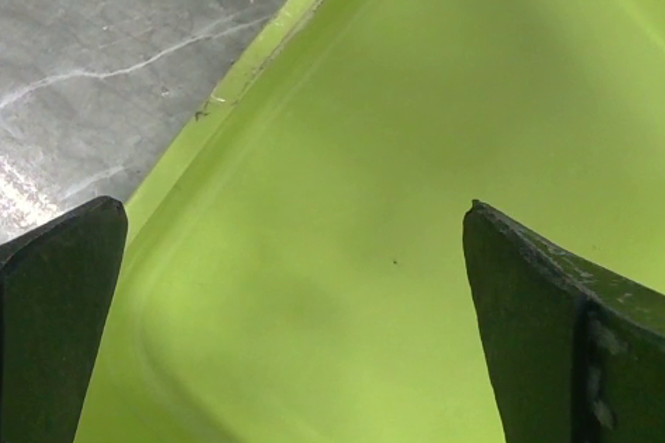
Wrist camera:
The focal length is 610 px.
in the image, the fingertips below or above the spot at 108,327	above
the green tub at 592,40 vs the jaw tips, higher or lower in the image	higher
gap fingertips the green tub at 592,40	20.8cm
